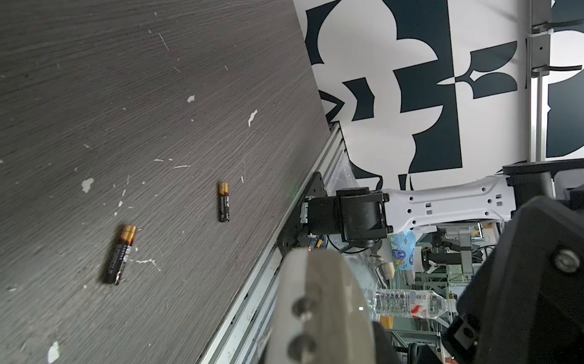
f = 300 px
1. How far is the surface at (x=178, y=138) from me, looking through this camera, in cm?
32.5 centimeters
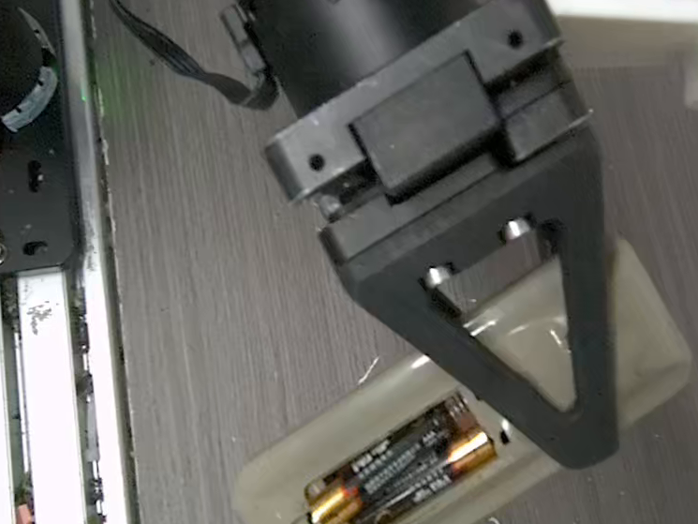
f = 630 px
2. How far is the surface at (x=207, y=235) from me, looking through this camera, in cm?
35.9 centimeters
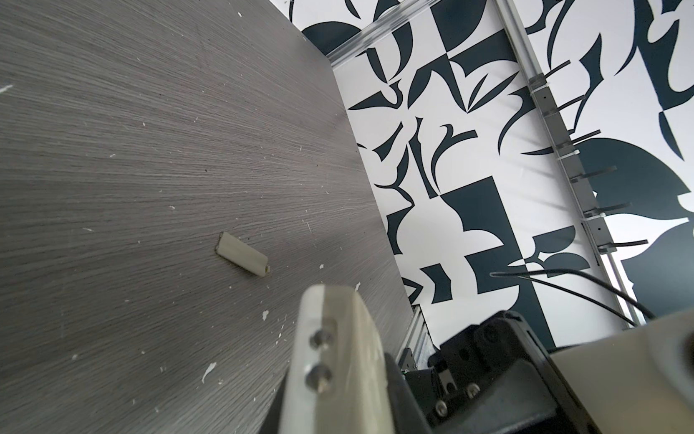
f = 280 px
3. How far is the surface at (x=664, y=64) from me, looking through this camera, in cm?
58.6 centimeters
